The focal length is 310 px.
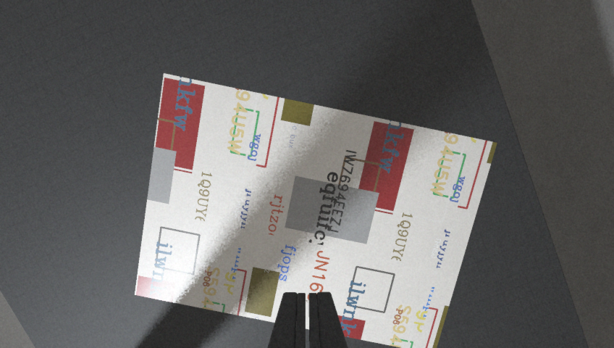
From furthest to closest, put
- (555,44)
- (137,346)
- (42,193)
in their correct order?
1. (555,44)
2. (137,346)
3. (42,193)

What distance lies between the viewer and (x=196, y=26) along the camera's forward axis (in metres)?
0.262

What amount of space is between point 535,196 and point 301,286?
8.99 inches

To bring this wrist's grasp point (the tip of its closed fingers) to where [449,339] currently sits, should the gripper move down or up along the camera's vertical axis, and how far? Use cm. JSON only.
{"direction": "down", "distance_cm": 11.9}

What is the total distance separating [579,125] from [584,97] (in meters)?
0.060

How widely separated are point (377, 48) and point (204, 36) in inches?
5.79

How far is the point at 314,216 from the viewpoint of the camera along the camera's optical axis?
28.5 cm

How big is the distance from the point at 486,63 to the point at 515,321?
9.52 inches

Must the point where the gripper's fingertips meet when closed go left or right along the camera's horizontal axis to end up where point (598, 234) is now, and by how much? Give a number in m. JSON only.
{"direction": "right", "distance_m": 0.623}

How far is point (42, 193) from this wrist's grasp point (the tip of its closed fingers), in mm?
310

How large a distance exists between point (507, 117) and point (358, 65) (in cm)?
13.7

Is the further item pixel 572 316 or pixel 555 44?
pixel 555 44

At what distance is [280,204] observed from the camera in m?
0.284

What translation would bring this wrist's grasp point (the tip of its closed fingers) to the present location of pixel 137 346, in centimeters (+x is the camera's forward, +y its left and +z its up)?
(21.0, 16.8, -12.9)

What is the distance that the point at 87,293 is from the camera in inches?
11.81

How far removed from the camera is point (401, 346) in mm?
302

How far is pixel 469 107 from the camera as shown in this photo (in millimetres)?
268

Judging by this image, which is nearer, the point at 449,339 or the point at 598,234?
the point at 449,339

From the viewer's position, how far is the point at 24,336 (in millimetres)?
1166

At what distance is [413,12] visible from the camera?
10.16 inches

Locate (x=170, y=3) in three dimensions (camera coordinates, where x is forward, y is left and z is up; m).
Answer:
(0.260, 0.114, 0.142)

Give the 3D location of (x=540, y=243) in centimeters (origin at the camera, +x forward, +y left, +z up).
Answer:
(28.5, -21.5, -6.4)

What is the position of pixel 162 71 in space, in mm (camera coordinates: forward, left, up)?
(268, 125, 89)

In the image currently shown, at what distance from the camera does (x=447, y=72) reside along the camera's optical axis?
10.41 inches

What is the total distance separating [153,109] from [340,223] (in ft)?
0.643

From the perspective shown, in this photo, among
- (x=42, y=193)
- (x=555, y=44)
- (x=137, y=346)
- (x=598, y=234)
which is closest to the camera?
(x=42, y=193)
